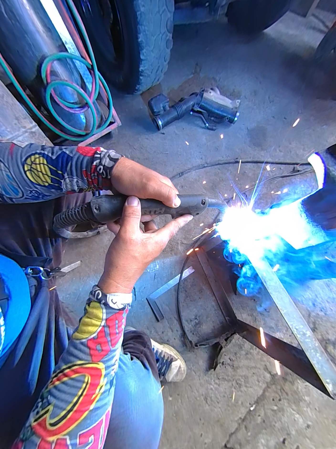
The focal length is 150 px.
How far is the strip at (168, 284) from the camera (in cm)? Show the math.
Opposite edges: (147, 299), (192, 267)
Physical size ≈ 25.3 cm
Size in pixels = sqrt((192 - 147)^2 + (299 - 267)^2) = 55 px
Distance from the camera = focal length * physical size / size in pixels = 150 * 25.3 / 55 = 69.0 cm
